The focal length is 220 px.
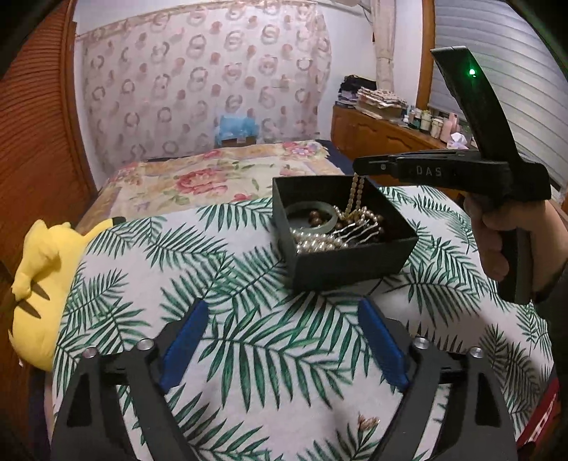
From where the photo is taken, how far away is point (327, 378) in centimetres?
14.6

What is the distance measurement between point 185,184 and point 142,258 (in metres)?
0.845

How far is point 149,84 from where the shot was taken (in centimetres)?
121.9

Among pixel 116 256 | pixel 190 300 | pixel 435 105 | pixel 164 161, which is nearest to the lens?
pixel 190 300

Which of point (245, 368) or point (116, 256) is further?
point (116, 256)

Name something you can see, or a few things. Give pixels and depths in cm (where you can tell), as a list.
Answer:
- yellow plush toy [43,284]
- wooden dresser [383,135]: 142.2 cm
- black box [340,264]: 18.5 cm
- white pearl strand [319,245]
- gold bead necklace [353,189]
- small ornament [367,422]

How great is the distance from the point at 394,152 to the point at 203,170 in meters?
1.306

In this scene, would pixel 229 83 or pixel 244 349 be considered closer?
pixel 244 349

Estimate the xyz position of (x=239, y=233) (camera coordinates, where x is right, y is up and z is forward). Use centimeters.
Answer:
(-5.5, 1.0, 26.5)

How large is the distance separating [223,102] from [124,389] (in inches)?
81.13

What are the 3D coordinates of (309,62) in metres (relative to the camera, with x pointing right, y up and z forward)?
(0.235, 1.656, 1.503)

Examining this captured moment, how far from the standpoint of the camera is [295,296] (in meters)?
0.203

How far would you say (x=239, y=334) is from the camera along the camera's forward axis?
0.565ft

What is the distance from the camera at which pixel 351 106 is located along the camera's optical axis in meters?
1.725

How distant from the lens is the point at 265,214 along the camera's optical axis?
0.966 feet

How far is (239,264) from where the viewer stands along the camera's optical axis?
23.0 cm

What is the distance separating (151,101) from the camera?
1.328 m

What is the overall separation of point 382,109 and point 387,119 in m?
0.091
